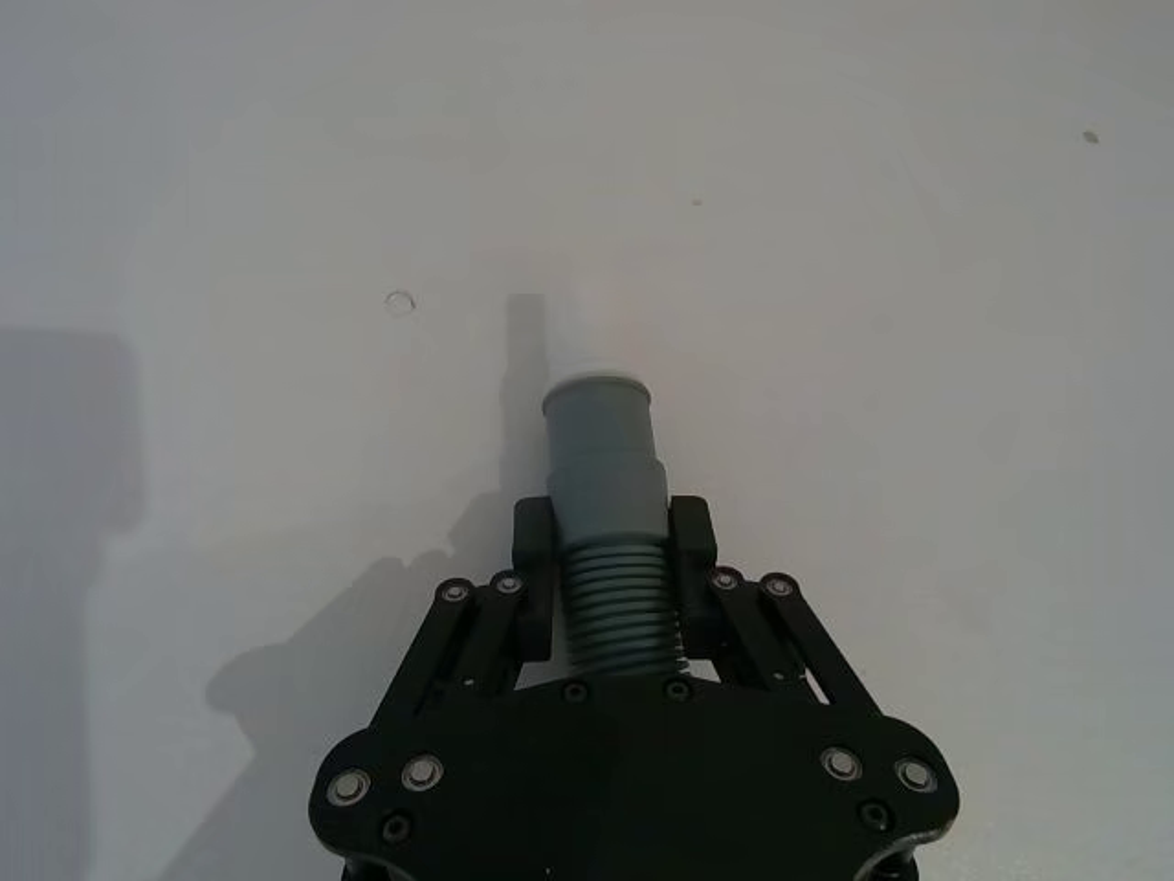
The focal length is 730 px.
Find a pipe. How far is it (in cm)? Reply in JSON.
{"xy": [617, 617], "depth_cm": 15.1}
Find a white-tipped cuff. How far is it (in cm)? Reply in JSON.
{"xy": [602, 437], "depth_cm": 16.7}
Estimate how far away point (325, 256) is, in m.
0.198
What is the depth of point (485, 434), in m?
0.186
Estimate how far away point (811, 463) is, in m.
0.200
